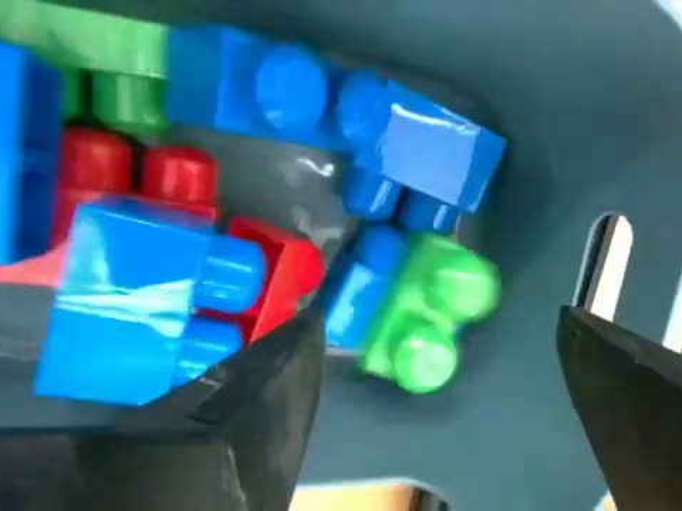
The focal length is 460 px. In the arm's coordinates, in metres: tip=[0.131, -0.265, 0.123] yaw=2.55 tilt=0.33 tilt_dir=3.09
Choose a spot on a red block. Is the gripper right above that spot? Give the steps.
Red block: at (294, 260)
Spot straight below the gripper: (370, 252)
Offset right in the picture ≈ -0.033 m
Offset up in the picture ≈ 0.001 m
Picture right, in the arm's axes = (cos(yaw), sin(yaw)) = (cos(2.55), sin(2.55)) = (-0.830, 0.558)
Picture up, in the arm's axes = (-sin(yaw), cos(yaw)) = (-0.558, -0.830)
Move = offset right × picture right + offset up × picture up = -0.033 × (-0.830, 0.558) + 0.001 × (-0.558, -0.830) = (0.027, -0.019) m
Target = tip + move = (0.131, -0.265) + (0.027, -0.019) = (0.158, -0.284) m
Length of the move = √(0.027² + (-0.019)²) = 0.033 m
Lined up (within 0.02 m)? 0.033 ≥ 0.02, so no
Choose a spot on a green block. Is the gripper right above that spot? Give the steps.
Green block: at (444, 297)
Spot straight below the gripper: (370, 252)
Offset right in the picture ≈ 0.024 m
Offset up in the picture ≈ -0.014 m
Picture right, in the arm's axes = (cos(yaw), sin(yaw)) = (cos(2.55), sin(2.55)) = (-0.830, 0.558)
Picture up, in the arm's axes = (-sin(yaw), cos(yaw)) = (-0.558, -0.830)
Move = offset right × picture right + offset up × picture up = 0.024 × (-0.830, 0.558) + (-0.014) × (-0.558, -0.830) = (-0.012, 0.025) m
Target = tip + move = (0.131, -0.265) + (-0.012, 0.025) = (0.119, -0.240) m
Length of the move = √((-0.012)² + 0.025²) = 0.028 m
Lined up (within 0.02 m)? 0.028 ≥ 0.02, so no
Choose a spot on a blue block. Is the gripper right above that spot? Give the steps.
Blue block: at (7, 85)
Spot straight below the gripper: (370, 252)
Offset right in the picture ≈ -0.109 m
Offset up in the picture ≈ 0.060 m
Picture right, in the arm's axes = (cos(yaw), sin(yaw)) = (cos(2.55), sin(2.55)) = (-0.830, 0.558)
Picture up, in the arm's axes = (-sin(yaw), cos(yaw)) = (-0.558, -0.830)
Move = offset right × picture right + offset up × picture up = -0.109 × (-0.830, 0.558) + 0.060 × (-0.558, -0.830) = (0.057, -0.111) m
Target = tip + move = (0.131, -0.265) + (0.057, -0.111) = (0.188, -0.376) m
Length of the move = √(0.057² + (-0.111)²) = 0.125 m
Lined up (within 0.02 m)? 0.125 ≥ 0.02, so no
